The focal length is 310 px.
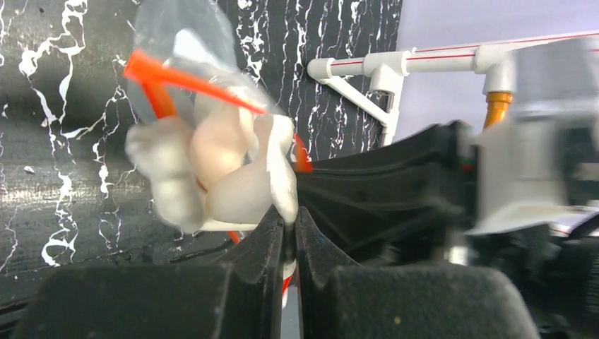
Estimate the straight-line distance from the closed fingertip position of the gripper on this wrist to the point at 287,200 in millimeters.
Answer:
26

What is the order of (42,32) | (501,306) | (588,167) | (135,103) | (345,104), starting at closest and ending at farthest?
(501,306), (588,167), (42,32), (135,103), (345,104)

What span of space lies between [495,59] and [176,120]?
1.177ft

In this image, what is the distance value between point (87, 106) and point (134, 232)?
0.471ft

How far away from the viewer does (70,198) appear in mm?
289

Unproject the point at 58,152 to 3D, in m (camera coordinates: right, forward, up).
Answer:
(-0.216, 0.276, 0.018)

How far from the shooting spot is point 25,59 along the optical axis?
24.8 centimetres

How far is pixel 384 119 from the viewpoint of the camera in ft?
2.551

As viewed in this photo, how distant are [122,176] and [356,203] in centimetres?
27.0

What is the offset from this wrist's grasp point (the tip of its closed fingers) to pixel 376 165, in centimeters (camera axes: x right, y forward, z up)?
(4.8, 2.0, 2.2)

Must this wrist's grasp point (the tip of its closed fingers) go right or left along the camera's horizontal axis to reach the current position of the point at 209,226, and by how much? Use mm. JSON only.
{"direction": "left", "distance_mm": 45}

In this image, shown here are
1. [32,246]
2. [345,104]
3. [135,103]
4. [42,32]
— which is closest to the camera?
[42,32]

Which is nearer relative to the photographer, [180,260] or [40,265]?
[40,265]

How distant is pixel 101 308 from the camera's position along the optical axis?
3.0cm

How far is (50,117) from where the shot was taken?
26.7cm

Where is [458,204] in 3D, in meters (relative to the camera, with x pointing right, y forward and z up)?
(0.073, 0.134, -0.014)

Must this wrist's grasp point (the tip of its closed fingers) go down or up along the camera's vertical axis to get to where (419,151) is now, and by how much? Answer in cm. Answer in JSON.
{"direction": "up", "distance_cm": 2.8}

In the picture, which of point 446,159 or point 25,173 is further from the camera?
point 25,173

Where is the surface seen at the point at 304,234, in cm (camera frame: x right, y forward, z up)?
(0.3, 9.9, -2.0)

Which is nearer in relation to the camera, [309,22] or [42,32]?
[42,32]

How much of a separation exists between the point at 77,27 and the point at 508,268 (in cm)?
37.5

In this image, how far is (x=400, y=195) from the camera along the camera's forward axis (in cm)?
14.5

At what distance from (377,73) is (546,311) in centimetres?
35.4

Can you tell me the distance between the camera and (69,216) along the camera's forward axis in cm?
29.1

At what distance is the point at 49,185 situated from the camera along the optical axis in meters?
0.275

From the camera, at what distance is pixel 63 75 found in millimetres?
269

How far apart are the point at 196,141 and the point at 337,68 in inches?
15.02
